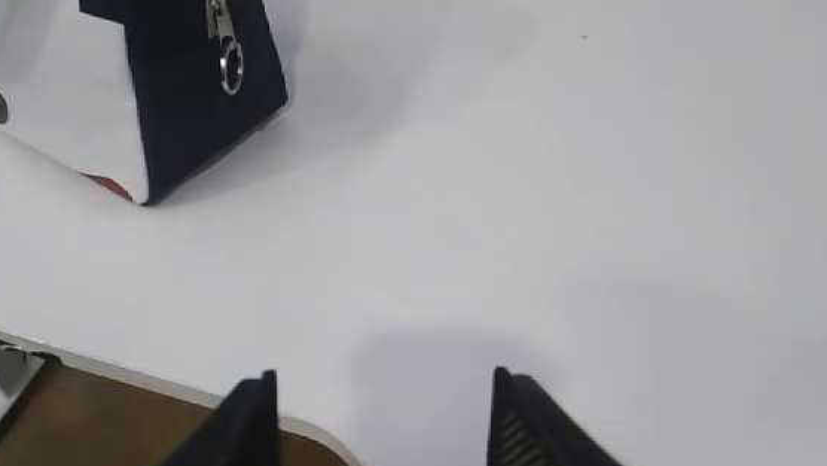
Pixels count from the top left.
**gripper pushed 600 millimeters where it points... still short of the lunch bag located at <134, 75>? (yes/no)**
No.

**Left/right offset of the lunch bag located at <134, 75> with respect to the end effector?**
Left 12.4 centimeters.

